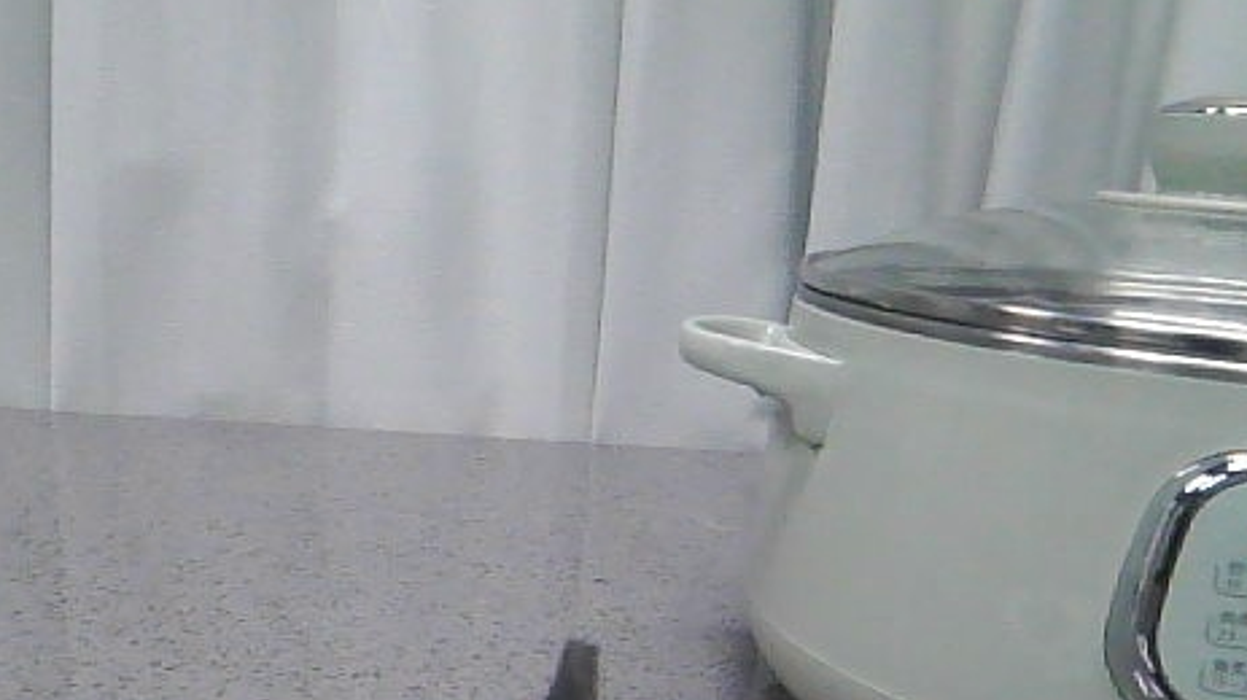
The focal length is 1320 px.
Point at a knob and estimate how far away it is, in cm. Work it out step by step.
Location: (1237, 146)
Endpoints: (1233, 197), (1240, 103)
Span in the image = sqrt((1240 - 1233)^2 + (197 - 103)^2) = 94 px
Physical span ≈ 2.5 cm
Distance = focal length * physical span / span in the image = 1320 * 2.5 / 94 = 35.1 cm
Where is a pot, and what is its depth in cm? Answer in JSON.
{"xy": [1035, 582], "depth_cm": 31.4}
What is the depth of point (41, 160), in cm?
72.3
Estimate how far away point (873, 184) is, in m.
0.751
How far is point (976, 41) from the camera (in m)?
0.746
